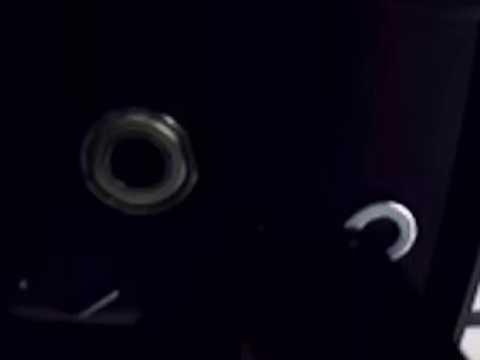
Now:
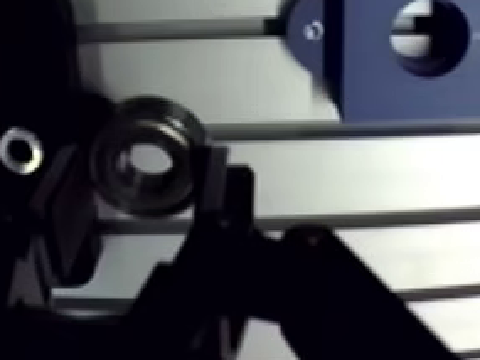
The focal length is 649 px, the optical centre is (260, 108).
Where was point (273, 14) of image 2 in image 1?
out of view
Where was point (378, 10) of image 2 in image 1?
out of view
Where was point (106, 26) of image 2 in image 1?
out of view
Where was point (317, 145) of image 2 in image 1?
out of view
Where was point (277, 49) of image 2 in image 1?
out of view
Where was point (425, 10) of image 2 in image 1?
out of view
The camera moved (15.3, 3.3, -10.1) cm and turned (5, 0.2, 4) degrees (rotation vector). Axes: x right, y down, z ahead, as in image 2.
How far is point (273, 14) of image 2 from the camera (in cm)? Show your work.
Match in image 1: out of view, so can't triangulate
Depth by eye ≈ 28.3 cm
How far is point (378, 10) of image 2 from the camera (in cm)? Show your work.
Match in image 1: out of view, so can't triangulate
Depth by eye ≈ 25.8 cm
